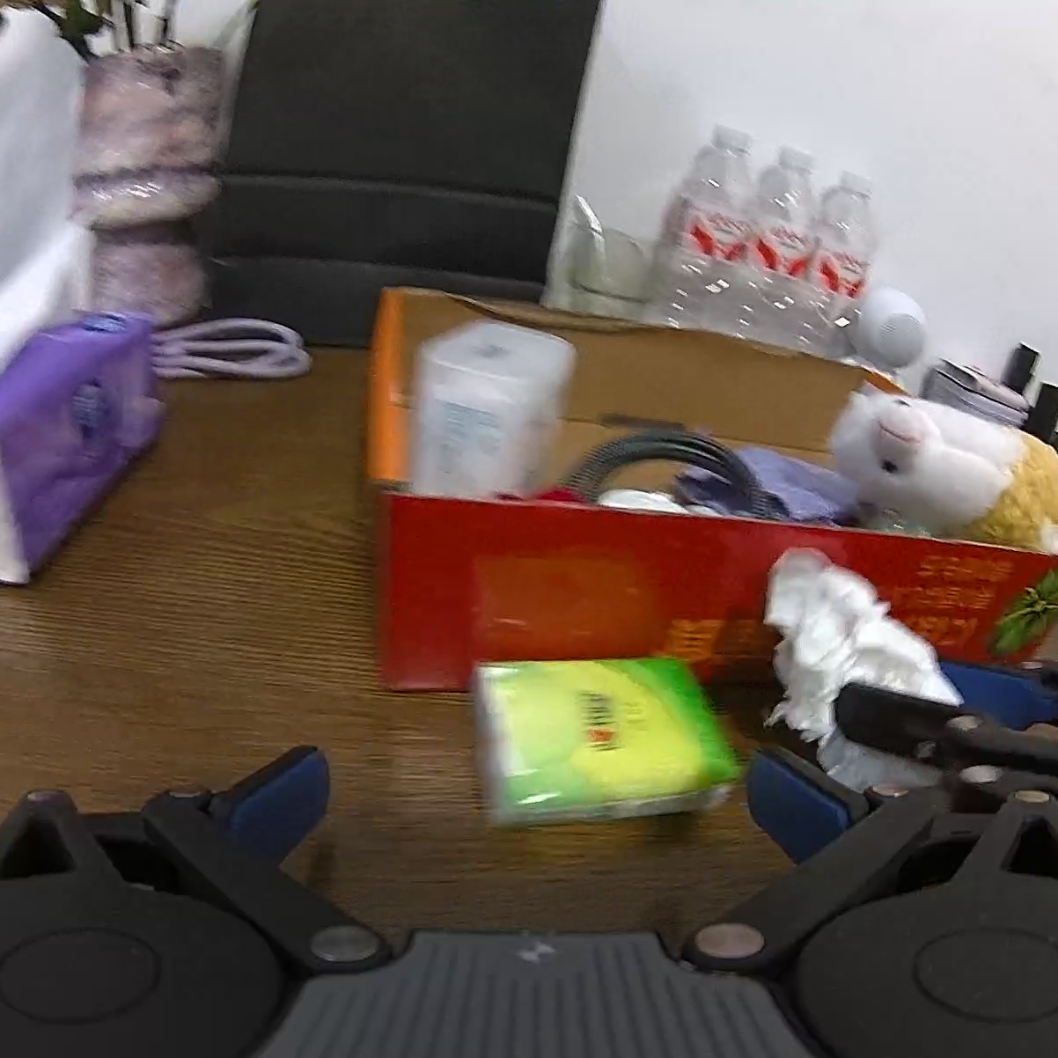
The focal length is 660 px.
To reach the green tissue pack near <574, 737>, the purple tissue pack near <80, 379> would have to move horizontally in the image, toward the right.
Since the white tissue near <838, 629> won't move, the green tissue pack near <574, 737> must go to the right in the image to meet it.
The red cardboard box near <476, 577>, when compared with the purple tissue pack near <80, 379> in the photo, sits on the right.
For the purple tissue pack near <80, 379> versus the green tissue pack near <574, 737> in the camera frame, the vertical direction is up.
